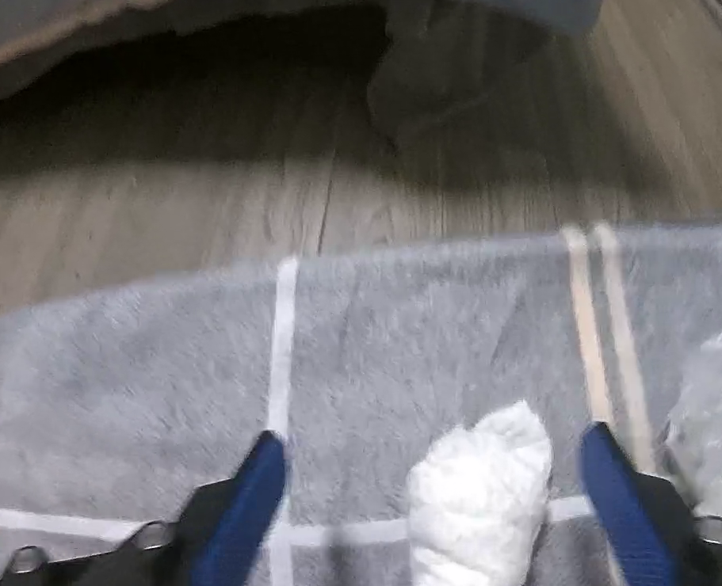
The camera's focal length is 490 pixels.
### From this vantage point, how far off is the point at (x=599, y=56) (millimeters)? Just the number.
610

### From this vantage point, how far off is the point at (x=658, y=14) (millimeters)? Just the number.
684

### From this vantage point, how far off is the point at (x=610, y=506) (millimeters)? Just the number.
86

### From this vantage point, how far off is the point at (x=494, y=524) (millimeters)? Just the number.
119

